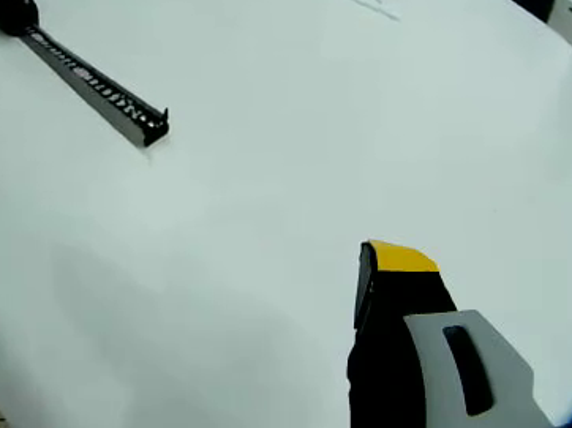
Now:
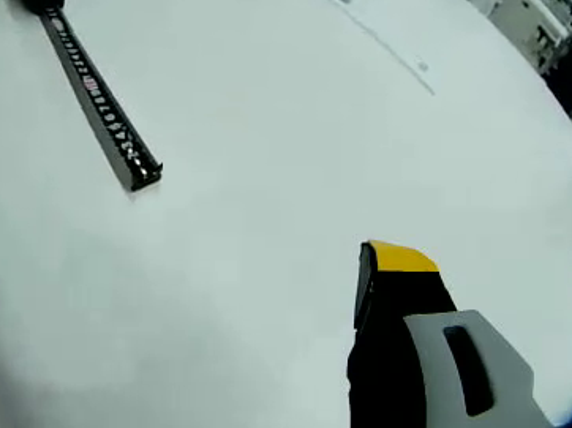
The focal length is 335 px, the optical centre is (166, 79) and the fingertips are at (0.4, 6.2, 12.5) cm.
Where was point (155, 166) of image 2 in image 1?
[160, 117]
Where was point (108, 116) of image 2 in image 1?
[105, 91]
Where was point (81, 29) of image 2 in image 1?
[59, 36]
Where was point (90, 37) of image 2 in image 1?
[70, 40]
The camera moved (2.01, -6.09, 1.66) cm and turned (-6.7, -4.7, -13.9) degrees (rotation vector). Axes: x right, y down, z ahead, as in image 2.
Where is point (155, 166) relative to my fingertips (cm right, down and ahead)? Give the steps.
Match in image 1: (160, 117)
Lens distortion: small
Without the rotation = (160, 117) rotated by (6.7, 4.7, 13.9) degrees = (183, 79)
Parallax in y = 79 - 166 = -87 px
Pixels from centre = 79 - 79 = 0 px
Depth = (focal length * move down - pixels from centre * move ahead) / parallax = (335 * (-6.09) - 0 * 1.66) / (-87) = (-2040.15 - 0) / (-87) = -2040.15 / (-87) = 23.4 cm
Right of the camera ≈ -0.8 cm
Down from the camera ≈ 6.3 cm
Offset = (right, down, depth) - fingertips = (-0.8, 6.3, 23.4) - (0.4, 6.2, 12.5) = (-1.2, 0.1, 10.9) cm
If I closed now, would that point be between the fingertips? no
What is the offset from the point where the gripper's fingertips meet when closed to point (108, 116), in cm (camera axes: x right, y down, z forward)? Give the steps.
Match in image 1: (105, 91)
Lens distortion: small
Without the rotation = (105, 91) rotated by (6.7, 4.7, 13.9) degrees = (136, 41)
Parallax in y = 41 - 116 = -75 px
Pixels from centre = 41 - 79 = -38 px
Depth = (focal length * move down - pixels from centre * move ahead) / parallax = (335 * (-6.09) - (-38) * 1.66) / (-75) = (-2040.15 - (-63.08)) / (-75) = -1977.07 / (-75) = 26.4 cm
Right of the camera = (x - centre x) * depth / focal length = (108 - 166) * 26.4 / 335 = -4.6 cm
Down from the camera = (y - centre y) * depth / focal length = (116 - 79) * 26.4 / 335 = 2.9 cm
Offset = (right, down, depth) - fingertips = (-4.6, 2.9, 26.4) - (0.4, 6.2, 12.5) = (-5.0, -3.3, 13.9) cm
If I closed now, would that point be between the fingertips? no
